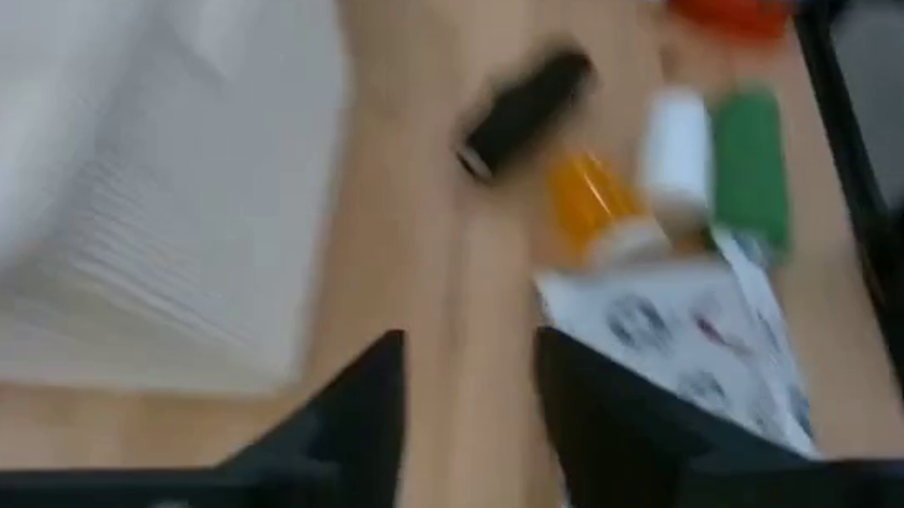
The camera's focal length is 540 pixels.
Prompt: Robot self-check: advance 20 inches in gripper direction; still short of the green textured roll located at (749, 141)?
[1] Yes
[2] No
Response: 2

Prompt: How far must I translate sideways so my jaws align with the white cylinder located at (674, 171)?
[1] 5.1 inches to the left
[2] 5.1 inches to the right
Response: 2

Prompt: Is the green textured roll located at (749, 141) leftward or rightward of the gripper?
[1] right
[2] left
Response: 1

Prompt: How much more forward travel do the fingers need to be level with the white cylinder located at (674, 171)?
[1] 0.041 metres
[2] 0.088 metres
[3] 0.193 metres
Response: 3

